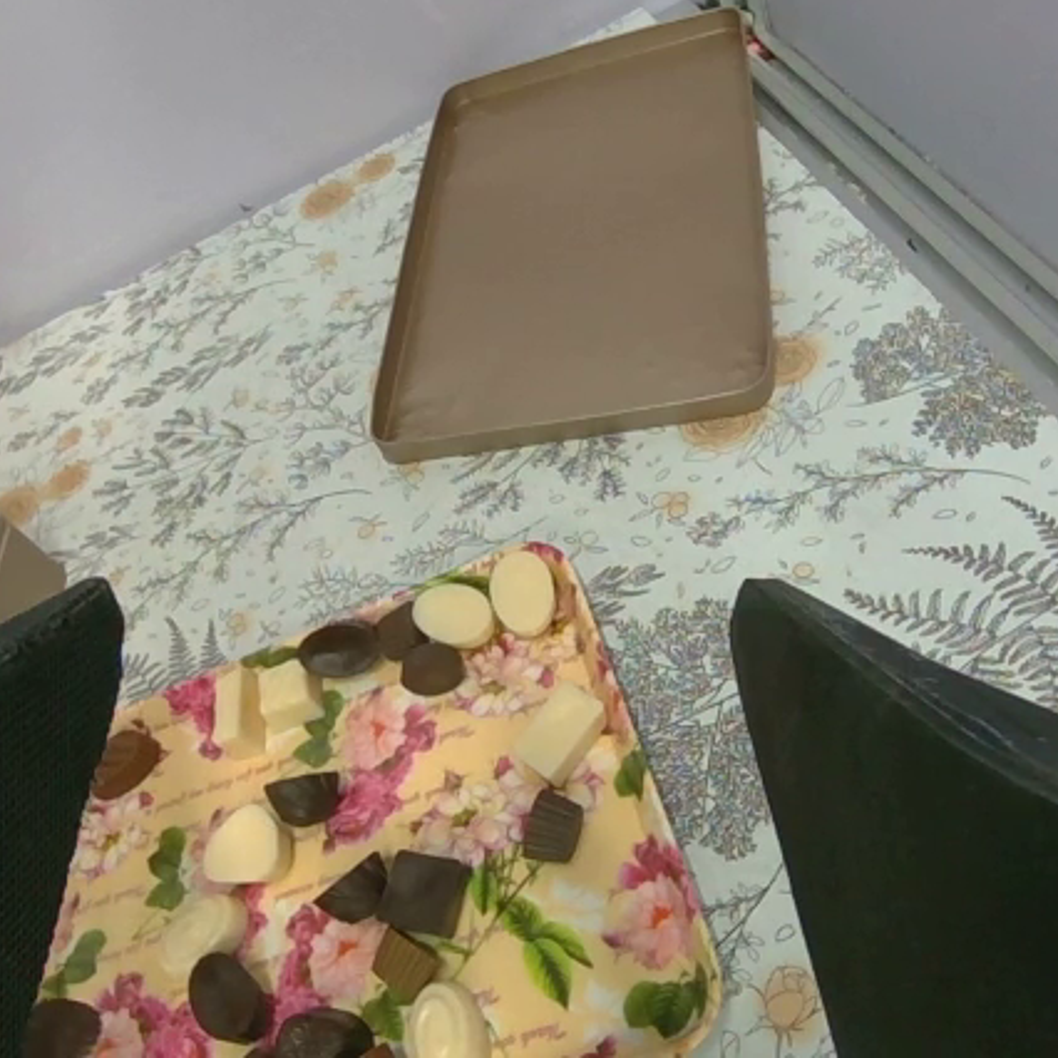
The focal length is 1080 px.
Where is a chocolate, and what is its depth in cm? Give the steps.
Position in the image: (229, 1007)
Endpoints: (189, 998), (269, 998)
Size in pixels = 269 − 189 = 80 px
Real size ≈ 3.0 cm
Depth = focal length × real size / size in pixels = 1080 × 3.0 / 80 = 40.5 cm
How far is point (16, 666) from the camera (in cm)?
11.3
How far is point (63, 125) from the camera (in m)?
0.693
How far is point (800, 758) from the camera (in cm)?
12.4
